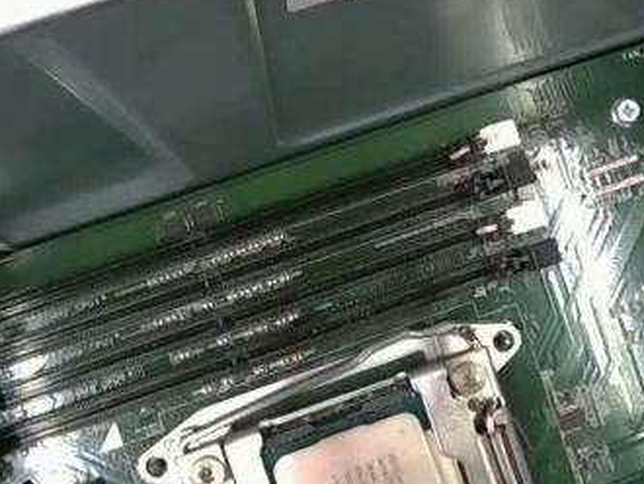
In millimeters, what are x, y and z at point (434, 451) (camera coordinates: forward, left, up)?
(191, -28, -53)

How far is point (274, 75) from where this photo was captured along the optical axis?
127 mm

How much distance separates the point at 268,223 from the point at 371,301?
3.3cm

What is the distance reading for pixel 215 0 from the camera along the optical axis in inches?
3.51

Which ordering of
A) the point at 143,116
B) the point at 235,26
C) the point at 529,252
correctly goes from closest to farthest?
the point at 235,26 → the point at 143,116 → the point at 529,252

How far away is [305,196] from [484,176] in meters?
0.04

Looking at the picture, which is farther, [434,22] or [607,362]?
[607,362]

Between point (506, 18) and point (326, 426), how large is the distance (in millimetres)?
107

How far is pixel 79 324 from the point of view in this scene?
0.643ft

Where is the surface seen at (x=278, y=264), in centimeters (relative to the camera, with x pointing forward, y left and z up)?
(19.8, 1.1, -0.6)

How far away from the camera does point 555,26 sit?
0.525 feet

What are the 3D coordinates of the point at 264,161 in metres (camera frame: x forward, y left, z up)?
(0.196, 0.014, 0.020)

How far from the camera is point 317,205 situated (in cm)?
19.9

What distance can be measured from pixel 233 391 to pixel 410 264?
56 mm

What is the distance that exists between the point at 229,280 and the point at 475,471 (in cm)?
7.9

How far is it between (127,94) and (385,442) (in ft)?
0.37

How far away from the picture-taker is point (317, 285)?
19.8 centimetres

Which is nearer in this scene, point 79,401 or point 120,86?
point 120,86

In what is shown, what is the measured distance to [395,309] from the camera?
0.20 meters

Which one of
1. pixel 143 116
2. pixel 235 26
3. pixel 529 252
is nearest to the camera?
pixel 235 26

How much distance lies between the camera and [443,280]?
7.77 inches

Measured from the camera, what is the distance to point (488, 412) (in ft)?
0.64

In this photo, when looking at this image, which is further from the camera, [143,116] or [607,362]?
[607,362]
